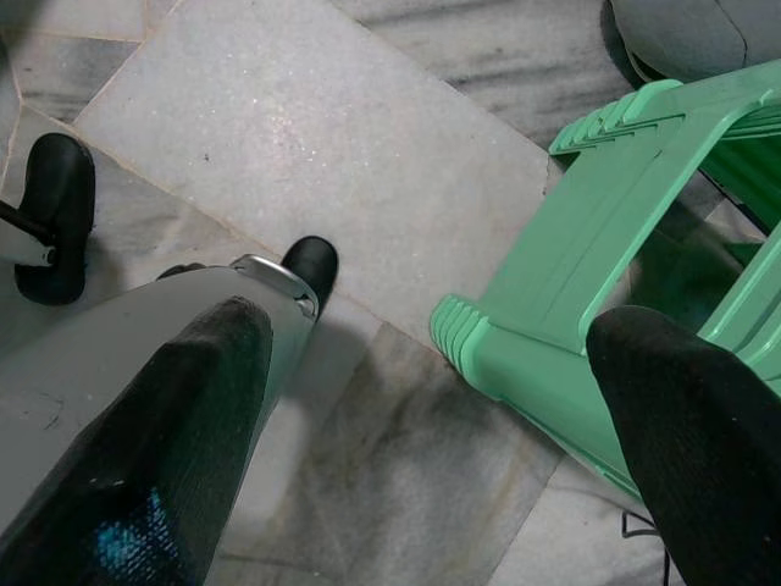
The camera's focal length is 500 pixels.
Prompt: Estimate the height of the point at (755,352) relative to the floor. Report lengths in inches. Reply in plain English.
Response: Its height is 13.8in.

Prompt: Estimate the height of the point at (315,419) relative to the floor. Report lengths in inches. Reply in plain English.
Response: Its height is 0.0in.

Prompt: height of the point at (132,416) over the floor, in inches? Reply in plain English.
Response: Its height is 22.5in.

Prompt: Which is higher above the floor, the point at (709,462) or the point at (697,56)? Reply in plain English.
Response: The point at (709,462) is higher.

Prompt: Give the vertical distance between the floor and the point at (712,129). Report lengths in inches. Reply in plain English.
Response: It's 10.5in up.

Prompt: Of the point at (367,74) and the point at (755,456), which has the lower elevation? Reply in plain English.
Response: It's the point at (367,74).

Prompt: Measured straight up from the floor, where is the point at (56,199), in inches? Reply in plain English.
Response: It's 1.2in up.

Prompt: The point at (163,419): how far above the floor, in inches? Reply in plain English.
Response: Its height is 22.5in.

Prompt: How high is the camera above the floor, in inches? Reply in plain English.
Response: It's 25.0in up.

